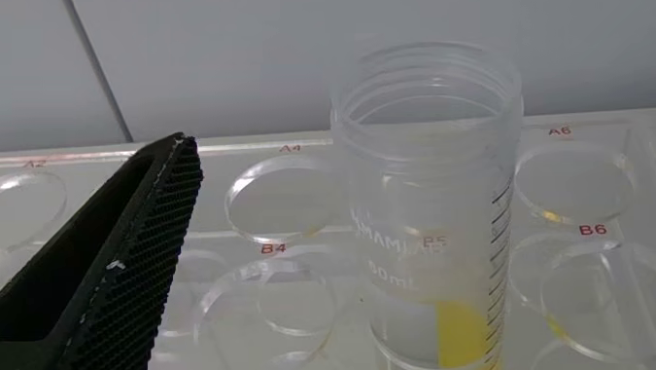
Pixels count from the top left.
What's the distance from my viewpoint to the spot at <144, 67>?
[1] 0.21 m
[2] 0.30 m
[2] 0.30 m
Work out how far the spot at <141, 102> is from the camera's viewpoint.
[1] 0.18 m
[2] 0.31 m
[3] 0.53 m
[2] 0.31 m
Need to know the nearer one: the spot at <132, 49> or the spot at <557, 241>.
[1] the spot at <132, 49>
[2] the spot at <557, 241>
[2] the spot at <557, 241>
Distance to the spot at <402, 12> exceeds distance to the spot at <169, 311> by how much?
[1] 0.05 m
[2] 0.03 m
[1] 0.05 m
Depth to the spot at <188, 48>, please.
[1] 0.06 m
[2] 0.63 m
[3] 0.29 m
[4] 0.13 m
[3] 0.29 m
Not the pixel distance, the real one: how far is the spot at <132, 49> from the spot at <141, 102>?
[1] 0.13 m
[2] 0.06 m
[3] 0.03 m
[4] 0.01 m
[3] 0.03 m
